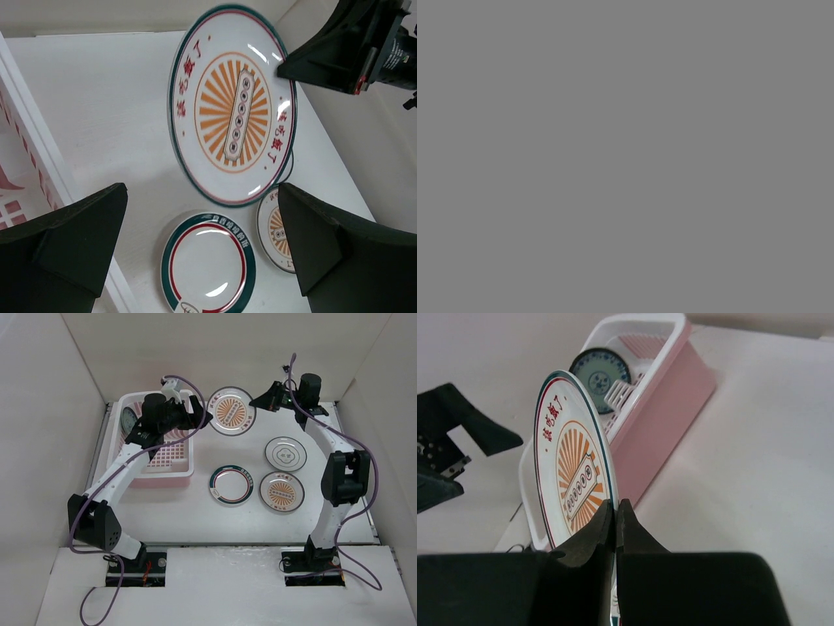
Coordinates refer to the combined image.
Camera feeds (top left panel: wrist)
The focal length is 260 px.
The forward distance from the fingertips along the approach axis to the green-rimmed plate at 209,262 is 5 cm.
